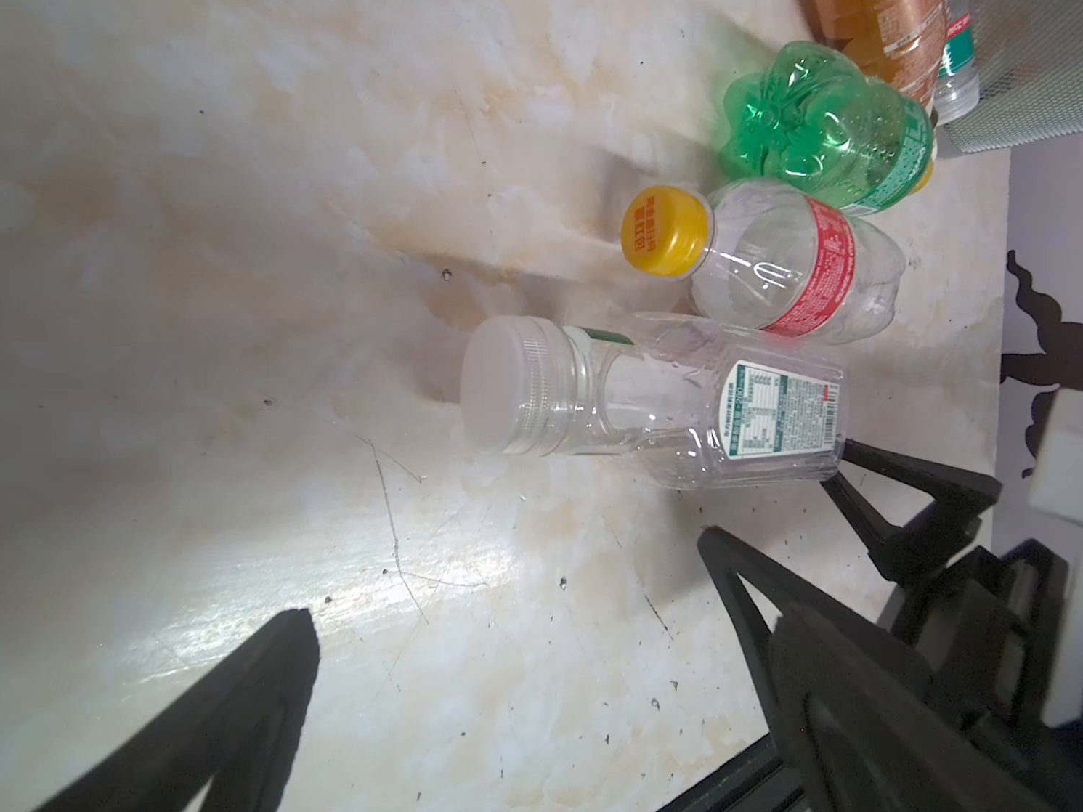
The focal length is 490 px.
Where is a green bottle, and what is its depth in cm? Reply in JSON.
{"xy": [831, 127], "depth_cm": 21.1}
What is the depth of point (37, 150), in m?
0.110
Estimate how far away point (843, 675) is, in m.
0.075
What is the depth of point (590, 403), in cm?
13.9
